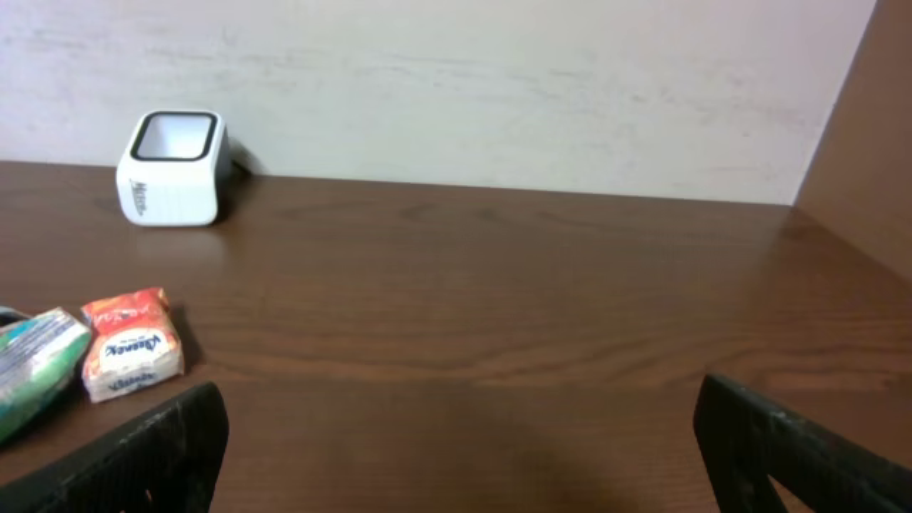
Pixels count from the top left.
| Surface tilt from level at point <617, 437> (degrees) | 0° |
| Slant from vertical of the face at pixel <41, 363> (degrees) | 39° |
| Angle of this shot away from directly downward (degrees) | 59° |
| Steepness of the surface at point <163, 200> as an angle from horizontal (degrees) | 86° |
